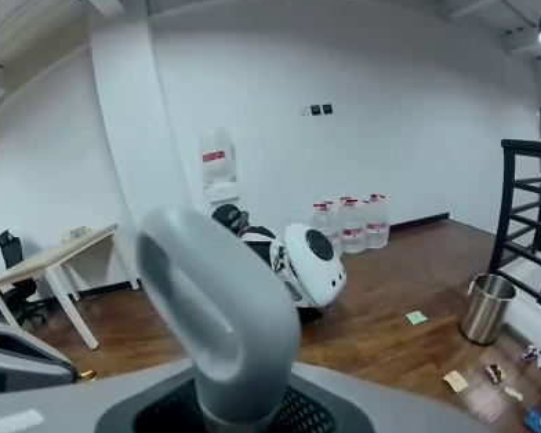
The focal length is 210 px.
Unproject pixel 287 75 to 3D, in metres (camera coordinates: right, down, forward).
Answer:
(0.185, -1.316, 1.821)

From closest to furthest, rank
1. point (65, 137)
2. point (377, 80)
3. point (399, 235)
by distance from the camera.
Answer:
point (65, 137), point (377, 80), point (399, 235)

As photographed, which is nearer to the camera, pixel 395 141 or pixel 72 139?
pixel 72 139

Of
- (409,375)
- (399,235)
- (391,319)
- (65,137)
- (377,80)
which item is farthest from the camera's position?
(399,235)

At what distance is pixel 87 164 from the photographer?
160.8 cm

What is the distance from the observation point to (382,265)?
5.529 feet

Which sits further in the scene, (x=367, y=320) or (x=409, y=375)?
(x=367, y=320)

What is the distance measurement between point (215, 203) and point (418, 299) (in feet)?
5.409

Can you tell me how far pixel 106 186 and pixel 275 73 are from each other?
191.0 cm

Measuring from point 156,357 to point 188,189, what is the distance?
1.404m

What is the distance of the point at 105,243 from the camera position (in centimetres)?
179.7

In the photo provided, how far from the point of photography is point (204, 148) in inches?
64.54

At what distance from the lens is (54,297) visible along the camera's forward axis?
66.27 inches

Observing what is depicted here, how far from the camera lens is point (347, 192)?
2125mm

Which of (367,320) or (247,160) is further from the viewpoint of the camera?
(247,160)

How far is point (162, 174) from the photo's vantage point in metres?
1.602

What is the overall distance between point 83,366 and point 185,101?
7.470 ft

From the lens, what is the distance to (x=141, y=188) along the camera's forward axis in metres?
1.583

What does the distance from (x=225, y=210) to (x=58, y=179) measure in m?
2.012

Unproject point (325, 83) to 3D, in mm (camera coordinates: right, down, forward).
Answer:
(538, -1281, 1890)

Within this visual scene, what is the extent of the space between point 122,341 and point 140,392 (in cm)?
170.1

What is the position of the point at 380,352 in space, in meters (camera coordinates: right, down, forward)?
(0.581, 0.658, 0.869)

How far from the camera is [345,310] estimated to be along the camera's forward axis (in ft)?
4.025
